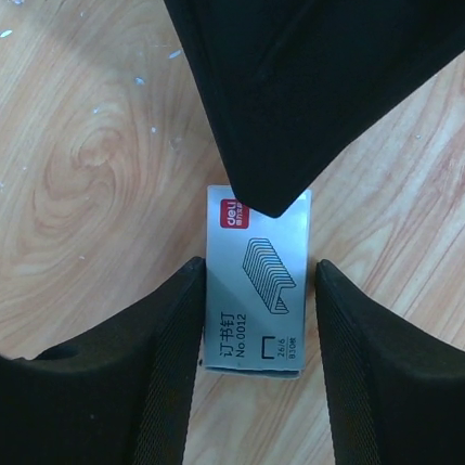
claw tip to the small white box seen at (255, 243) distance - 1.7 centimeters.
